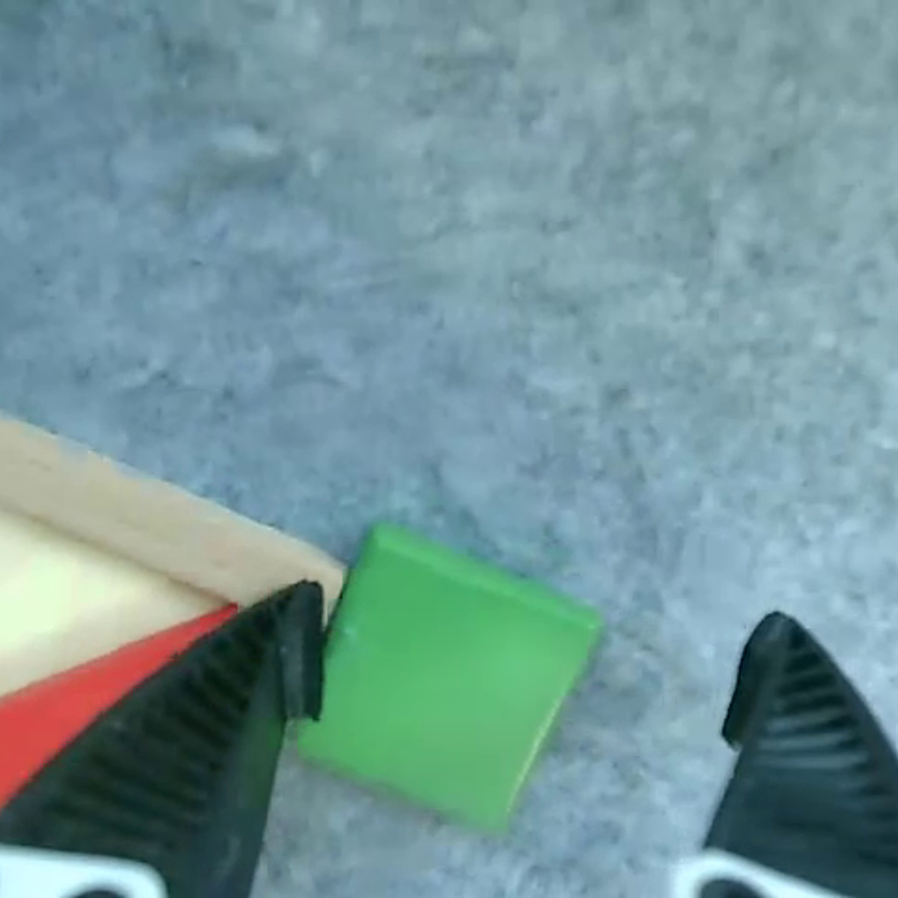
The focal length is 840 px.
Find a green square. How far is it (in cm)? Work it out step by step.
Location: (455, 663)
Edges: (398, 792), (490, 566)
Span in pixels = sqrt((490 - 398)^2 + (792 - 566)^2) = 244 px
Actual span: about 3.5 cm
Depth = focal length * actual span / span in pixels = 840 * 3.5 / 244 = 12.0 cm
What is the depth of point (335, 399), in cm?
12.5
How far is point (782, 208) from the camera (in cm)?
12.1
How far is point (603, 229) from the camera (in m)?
0.12
